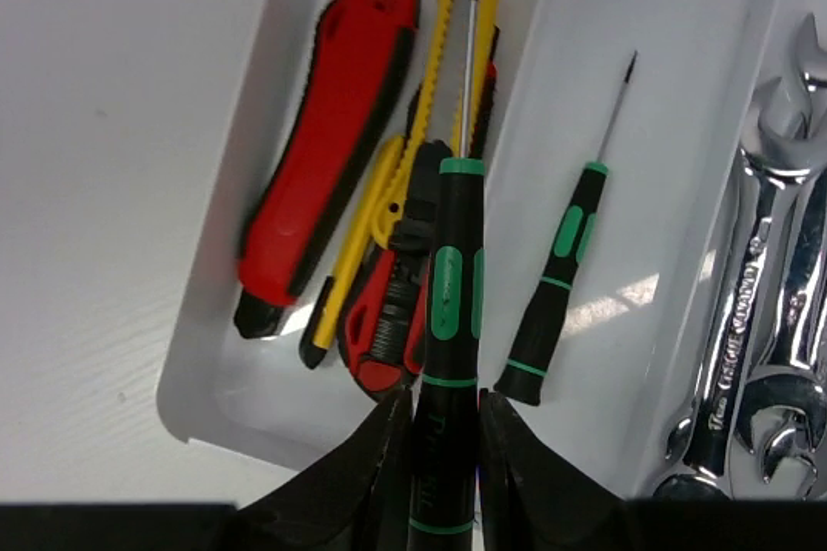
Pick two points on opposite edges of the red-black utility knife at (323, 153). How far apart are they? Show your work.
Real size: about 3.1 cm
Endpoints: (289, 142), (364, 168)
Size in the image = sqrt((364 - 289)^2 + (168 - 142)^2) = 79 px
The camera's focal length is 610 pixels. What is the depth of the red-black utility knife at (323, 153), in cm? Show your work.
Distance from the camera = focal length * real size / size in the image = 610 * 3.1 / 79 = 23.9 cm
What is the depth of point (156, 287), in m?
0.271
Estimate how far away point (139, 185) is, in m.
0.272
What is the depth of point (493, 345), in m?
0.248
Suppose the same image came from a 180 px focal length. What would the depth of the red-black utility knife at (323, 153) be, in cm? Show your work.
Distance from the camera = focal length * real size / size in the image = 180 * 3.1 / 79 = 7.1 cm
